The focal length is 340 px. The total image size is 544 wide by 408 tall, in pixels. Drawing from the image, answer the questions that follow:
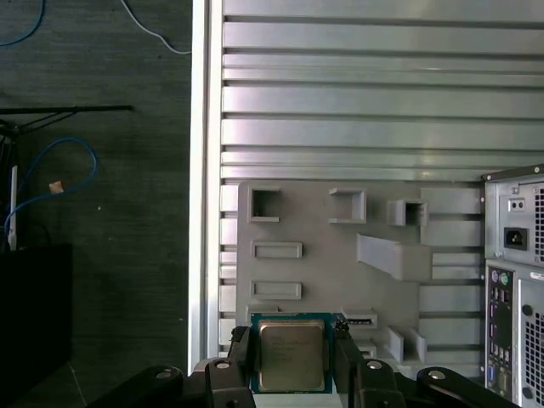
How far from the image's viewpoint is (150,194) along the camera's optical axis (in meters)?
1.25

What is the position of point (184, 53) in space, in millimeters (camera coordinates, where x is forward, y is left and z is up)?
(1260, 327, 582)

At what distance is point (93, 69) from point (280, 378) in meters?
1.44

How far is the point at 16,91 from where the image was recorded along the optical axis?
1269 millimetres

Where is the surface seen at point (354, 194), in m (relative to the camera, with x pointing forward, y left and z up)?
(0.382, -0.095, 0.016)

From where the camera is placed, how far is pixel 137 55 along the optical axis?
1.27 metres

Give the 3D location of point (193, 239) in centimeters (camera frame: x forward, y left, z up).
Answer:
(40.2, 9.2, -3.7)

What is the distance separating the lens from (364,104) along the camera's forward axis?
410 mm

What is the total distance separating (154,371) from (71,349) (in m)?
1.41

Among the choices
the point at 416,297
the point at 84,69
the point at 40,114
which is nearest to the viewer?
the point at 416,297

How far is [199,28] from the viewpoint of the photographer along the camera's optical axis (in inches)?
15.98

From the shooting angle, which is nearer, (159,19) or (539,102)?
(539,102)

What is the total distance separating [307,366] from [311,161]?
0.29 meters

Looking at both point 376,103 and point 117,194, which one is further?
point 117,194

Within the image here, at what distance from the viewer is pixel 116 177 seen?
1.26 m

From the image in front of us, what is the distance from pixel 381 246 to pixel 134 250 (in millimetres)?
1113

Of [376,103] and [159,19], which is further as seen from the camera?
[159,19]

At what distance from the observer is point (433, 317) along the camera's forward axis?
408 millimetres

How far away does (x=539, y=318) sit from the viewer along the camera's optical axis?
1.053ft

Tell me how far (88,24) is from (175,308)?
1125 mm

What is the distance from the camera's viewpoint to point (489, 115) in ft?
1.35

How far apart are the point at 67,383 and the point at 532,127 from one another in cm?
154.8

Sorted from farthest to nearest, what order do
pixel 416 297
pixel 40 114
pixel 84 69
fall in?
1. pixel 84 69
2. pixel 40 114
3. pixel 416 297
